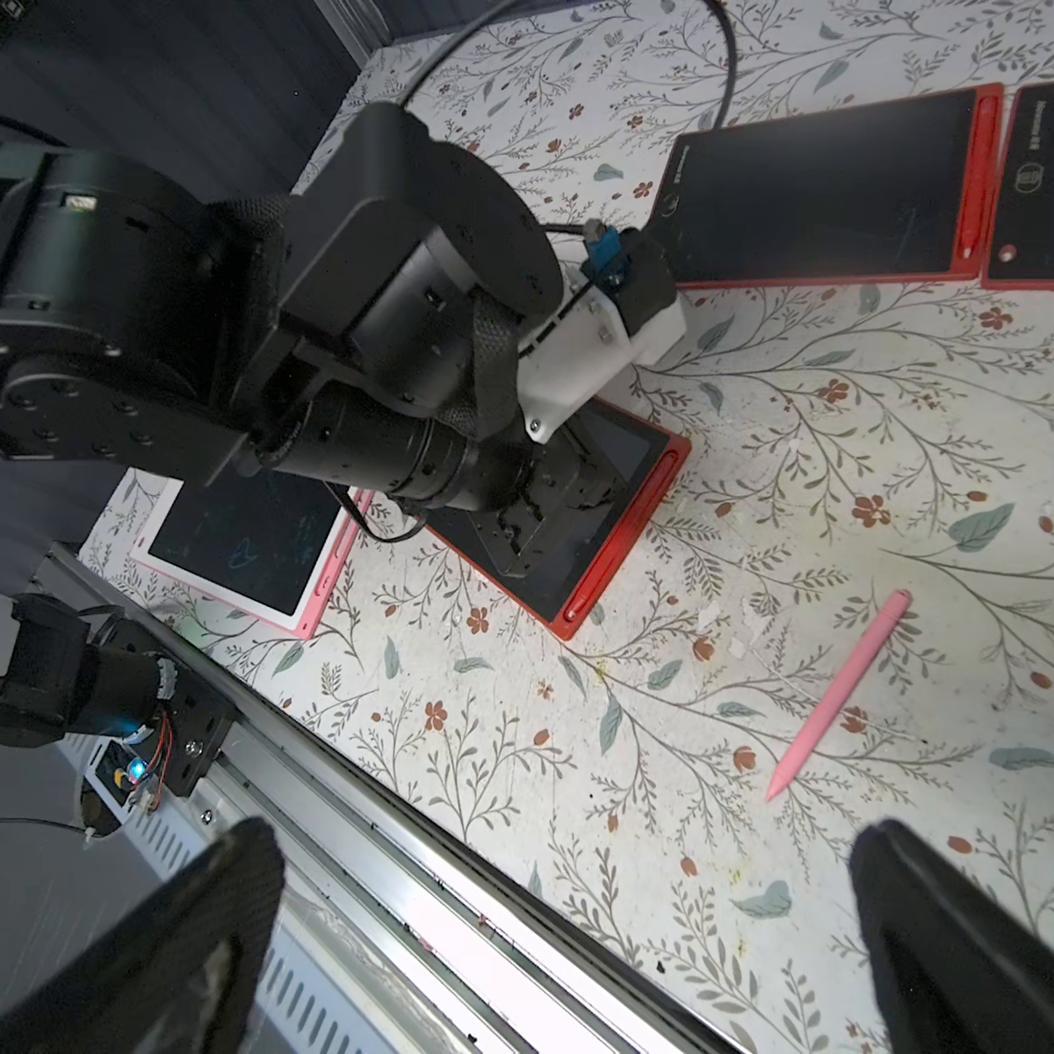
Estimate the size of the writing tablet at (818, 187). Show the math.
Real size: about 21.7 cm
Opposite edges: (658, 194), (992, 180)
Apparent size = sqrt((992 - 658)^2 + (194 - 180)^2) = 334 px
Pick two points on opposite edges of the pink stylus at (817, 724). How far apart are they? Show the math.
Real size: about 12.0 cm
Opposite edges: (767, 800), (905, 591)
Apparent size = sqrt((905 - 767)^2 + (800 - 591)^2) = 250 px
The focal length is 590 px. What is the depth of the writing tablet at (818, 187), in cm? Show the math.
Depth = focal length * real size / apparent size = 590 * 21.7 / 334 = 38.3 cm
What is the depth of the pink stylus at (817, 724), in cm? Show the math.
Depth = focal length * real size / apparent size = 590 * 12.0 / 250 = 28.3 cm
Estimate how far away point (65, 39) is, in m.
0.574
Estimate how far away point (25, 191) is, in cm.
16.1
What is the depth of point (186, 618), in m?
0.528
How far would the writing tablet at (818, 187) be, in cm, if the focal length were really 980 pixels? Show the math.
Depth = focal length * real size / apparent size = 980 * 21.7 / 334 = 63.7 cm
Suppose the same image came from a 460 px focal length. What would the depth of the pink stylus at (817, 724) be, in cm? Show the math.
Depth = focal length * real size / apparent size = 460 * 12.0 / 250 = 22.1 cm
